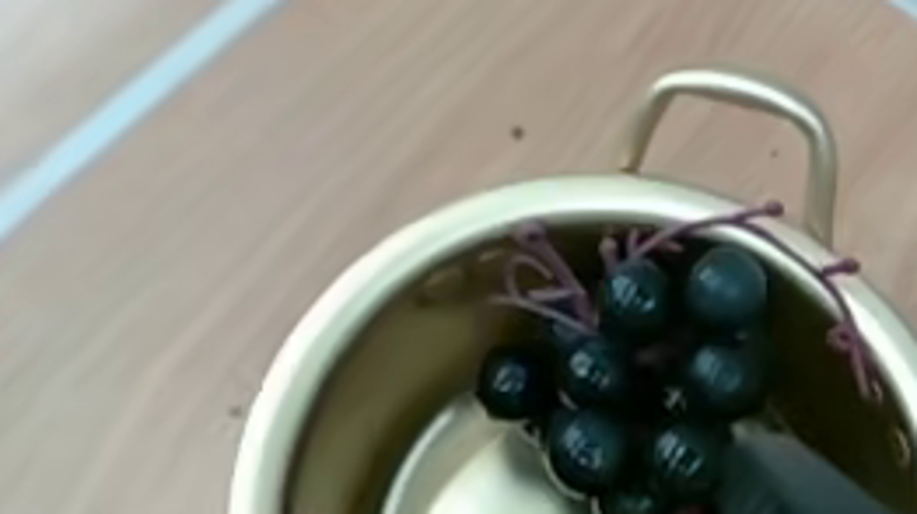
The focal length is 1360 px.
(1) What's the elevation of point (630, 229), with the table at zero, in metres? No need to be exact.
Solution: 0.07 metres
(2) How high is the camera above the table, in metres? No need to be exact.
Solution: 0.37 metres
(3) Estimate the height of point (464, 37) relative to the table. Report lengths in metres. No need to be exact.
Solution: 0.00 metres
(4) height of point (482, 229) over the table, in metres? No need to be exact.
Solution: 0.07 metres
